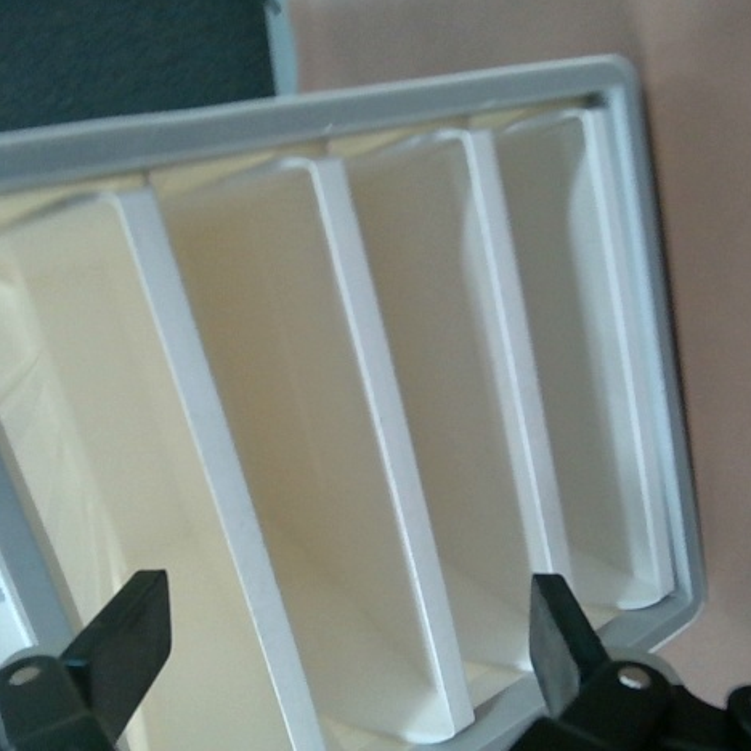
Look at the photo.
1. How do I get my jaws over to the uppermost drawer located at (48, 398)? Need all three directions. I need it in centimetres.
Head 11.2 cm left, 4.7 cm up and 6.3 cm forward.
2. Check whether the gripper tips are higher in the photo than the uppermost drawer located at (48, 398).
No.
